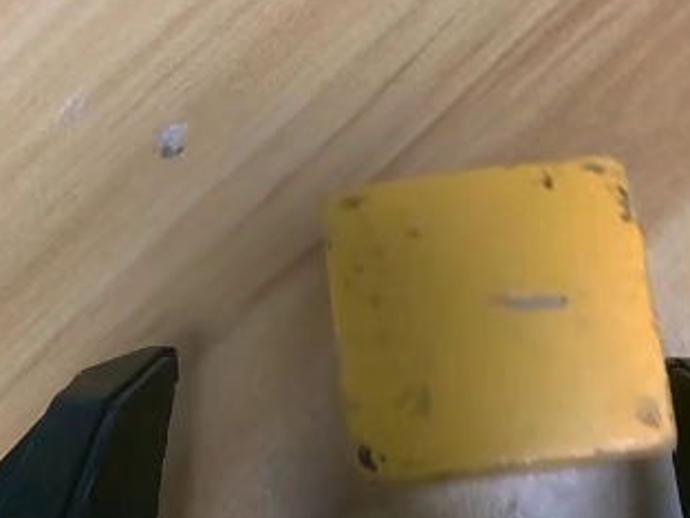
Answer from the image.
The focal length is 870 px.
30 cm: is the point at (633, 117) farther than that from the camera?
No.
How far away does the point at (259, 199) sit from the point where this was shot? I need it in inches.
6.3 in.
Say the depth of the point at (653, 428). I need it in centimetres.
9.9 cm.
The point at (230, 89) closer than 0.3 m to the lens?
Yes.
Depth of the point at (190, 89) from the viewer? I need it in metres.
0.166 m.
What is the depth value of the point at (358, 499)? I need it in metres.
0.143 m.
